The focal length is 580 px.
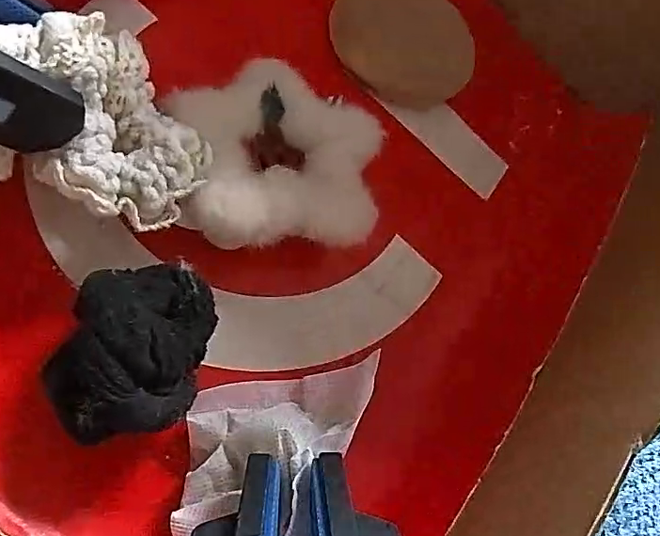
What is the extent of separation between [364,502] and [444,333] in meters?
0.056

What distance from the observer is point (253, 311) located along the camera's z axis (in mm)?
153

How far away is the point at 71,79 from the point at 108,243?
0.155ft

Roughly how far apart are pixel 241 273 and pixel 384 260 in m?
0.044

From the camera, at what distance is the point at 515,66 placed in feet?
0.713

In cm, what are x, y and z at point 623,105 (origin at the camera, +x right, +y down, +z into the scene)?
(12.3, -7.0, 21.4)

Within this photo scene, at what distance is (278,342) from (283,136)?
0.185 feet

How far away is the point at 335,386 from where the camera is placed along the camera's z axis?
5.79 inches

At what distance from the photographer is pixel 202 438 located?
133 millimetres

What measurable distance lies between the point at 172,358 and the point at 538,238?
0.428ft

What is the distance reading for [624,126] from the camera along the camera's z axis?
210 millimetres

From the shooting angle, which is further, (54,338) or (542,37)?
(542,37)

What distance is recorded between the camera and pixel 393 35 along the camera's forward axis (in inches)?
7.53

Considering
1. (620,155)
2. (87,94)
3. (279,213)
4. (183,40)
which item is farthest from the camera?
(620,155)

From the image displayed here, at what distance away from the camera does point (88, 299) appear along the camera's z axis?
11.2cm

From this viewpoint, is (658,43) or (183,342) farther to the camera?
(658,43)

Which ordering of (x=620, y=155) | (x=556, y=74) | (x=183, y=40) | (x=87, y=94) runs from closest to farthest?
(x=87, y=94) → (x=183, y=40) → (x=620, y=155) → (x=556, y=74)

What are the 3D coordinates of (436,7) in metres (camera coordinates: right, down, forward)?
(0.040, -0.097, 0.199)

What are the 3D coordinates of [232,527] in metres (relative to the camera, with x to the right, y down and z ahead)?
(-0.017, 0.046, 0.095)

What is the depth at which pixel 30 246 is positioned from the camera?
5.27 inches

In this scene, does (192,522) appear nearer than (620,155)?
Yes

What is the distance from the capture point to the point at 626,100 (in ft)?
0.694

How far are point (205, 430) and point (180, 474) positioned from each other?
1.4 centimetres
